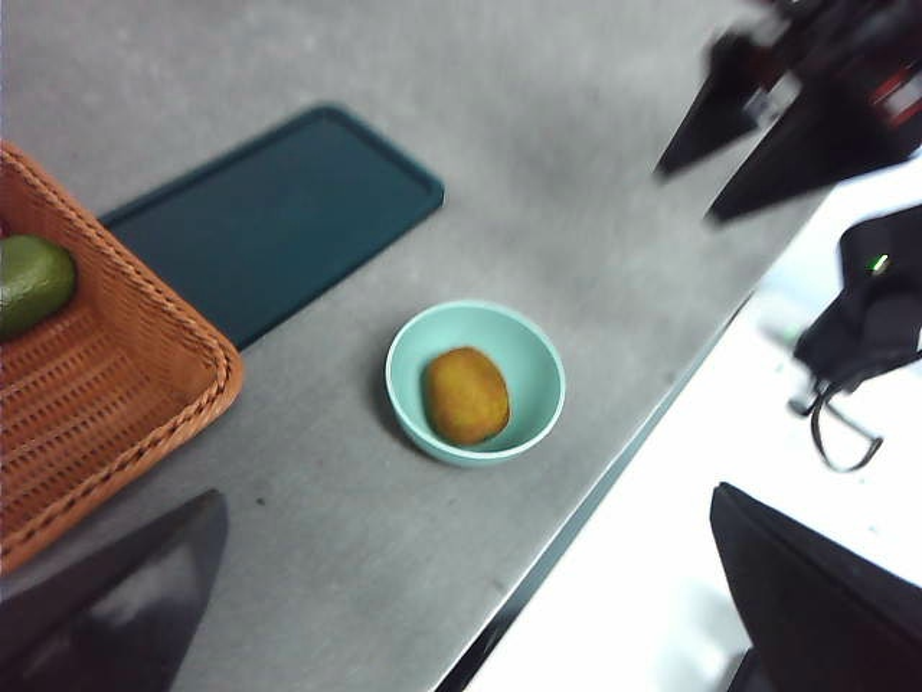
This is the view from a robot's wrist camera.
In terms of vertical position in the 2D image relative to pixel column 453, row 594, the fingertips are further up.
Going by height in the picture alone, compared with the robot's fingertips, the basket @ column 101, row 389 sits higher.
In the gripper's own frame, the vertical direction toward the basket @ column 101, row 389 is down.
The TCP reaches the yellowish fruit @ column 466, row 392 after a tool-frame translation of 0.5 cm to the left, 11.3 cm down and 29.8 cm forward.
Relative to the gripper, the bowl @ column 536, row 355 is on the right.
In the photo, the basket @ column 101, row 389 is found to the left of the gripper.
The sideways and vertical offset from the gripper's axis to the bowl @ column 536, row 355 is 4.5 cm to the right and 9.8 cm down.
